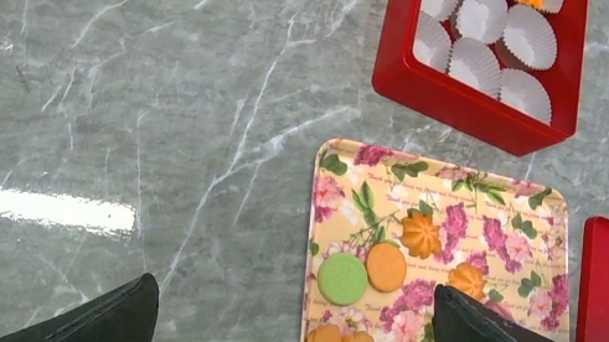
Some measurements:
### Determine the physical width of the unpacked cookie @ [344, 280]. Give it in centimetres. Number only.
4.5

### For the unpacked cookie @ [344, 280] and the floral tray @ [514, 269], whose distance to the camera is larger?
floral tray

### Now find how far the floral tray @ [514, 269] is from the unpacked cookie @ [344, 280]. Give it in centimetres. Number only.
19.7

